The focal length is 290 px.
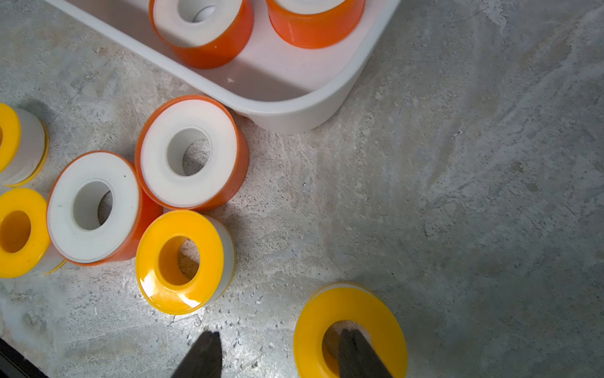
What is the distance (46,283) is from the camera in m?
0.195

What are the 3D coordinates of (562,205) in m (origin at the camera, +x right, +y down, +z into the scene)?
(0.147, 0.008, 0.180)

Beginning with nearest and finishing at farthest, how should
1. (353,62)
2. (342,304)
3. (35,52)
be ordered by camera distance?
(353,62)
(342,304)
(35,52)

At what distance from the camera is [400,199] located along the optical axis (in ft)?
0.610

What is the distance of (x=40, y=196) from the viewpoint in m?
0.182

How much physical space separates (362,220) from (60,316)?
221mm

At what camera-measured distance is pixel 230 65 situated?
0.207 metres

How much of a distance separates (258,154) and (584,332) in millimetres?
204

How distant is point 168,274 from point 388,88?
182 mm

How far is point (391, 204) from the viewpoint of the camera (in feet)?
0.610

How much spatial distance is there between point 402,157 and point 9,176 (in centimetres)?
28.7

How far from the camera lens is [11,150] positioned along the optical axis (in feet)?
0.625

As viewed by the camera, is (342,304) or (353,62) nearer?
(353,62)

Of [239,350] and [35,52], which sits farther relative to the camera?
[35,52]

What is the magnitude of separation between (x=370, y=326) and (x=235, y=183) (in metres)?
0.109

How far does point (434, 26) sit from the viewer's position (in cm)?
20.2

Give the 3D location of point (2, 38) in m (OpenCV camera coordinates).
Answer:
(-0.274, -0.128, 0.232)

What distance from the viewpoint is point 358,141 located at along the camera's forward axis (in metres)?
0.193

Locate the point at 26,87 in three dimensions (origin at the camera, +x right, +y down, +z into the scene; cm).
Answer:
(-23.8, -8.2, 22.3)

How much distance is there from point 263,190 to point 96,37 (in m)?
0.194

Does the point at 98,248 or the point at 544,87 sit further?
the point at 544,87

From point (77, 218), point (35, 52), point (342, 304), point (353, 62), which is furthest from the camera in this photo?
point (35, 52)

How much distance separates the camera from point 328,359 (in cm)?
16.1
